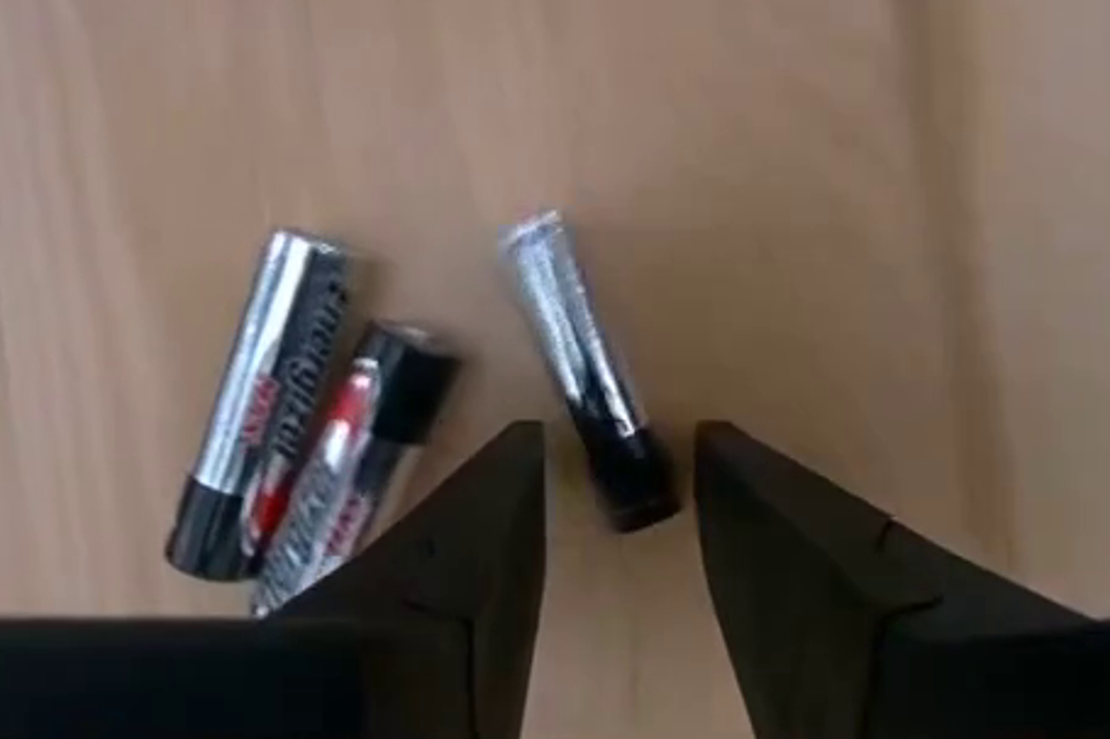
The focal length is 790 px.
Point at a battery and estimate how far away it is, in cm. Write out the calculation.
Location: (391, 396)
Endpoints: (311, 459), (397, 500)
Size in pixels = sqrt((397 - 311)^2 + (500 - 459)^2) = 95 px
True size ≈ 1.3 cm
Depth = focal length * true size / size in pixels = 790 * 1.3 / 95 = 10.8 cm
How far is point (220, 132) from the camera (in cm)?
11.7
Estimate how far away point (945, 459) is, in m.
0.103
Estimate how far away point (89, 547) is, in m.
0.121
